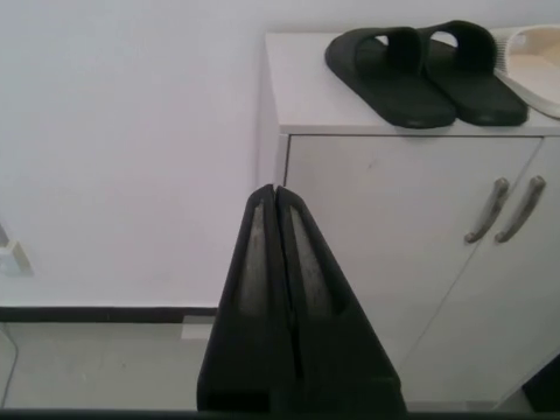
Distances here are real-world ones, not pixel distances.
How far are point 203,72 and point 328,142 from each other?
0.34m

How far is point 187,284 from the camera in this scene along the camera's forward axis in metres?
0.97

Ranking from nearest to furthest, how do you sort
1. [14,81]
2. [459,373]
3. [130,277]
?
[14,81]
[459,373]
[130,277]

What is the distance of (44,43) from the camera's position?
0.57m

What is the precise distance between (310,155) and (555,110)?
262mm

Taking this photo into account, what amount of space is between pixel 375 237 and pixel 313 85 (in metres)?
0.20

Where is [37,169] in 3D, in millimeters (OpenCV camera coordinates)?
(-477, -80, 705)

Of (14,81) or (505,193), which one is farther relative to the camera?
(14,81)

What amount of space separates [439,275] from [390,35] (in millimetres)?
324

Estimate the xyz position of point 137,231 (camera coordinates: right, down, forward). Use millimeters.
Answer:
(-324, 49, 834)

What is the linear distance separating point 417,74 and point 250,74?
288mm

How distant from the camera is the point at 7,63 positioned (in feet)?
1.89

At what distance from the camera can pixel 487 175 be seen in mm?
441

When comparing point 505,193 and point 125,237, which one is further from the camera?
point 125,237

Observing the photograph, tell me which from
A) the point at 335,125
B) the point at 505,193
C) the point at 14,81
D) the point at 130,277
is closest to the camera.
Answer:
the point at 335,125

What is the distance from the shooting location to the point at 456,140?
404 millimetres

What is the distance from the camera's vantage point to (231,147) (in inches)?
28.37

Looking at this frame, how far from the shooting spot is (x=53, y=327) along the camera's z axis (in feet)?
3.28

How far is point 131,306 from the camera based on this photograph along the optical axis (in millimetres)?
1008

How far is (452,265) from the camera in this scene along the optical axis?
54.1 centimetres

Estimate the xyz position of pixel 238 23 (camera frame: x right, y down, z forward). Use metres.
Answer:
(-0.066, -0.290, 0.591)

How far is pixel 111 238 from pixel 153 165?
23.5 centimetres

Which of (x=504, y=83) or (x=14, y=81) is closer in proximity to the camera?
(x=504, y=83)
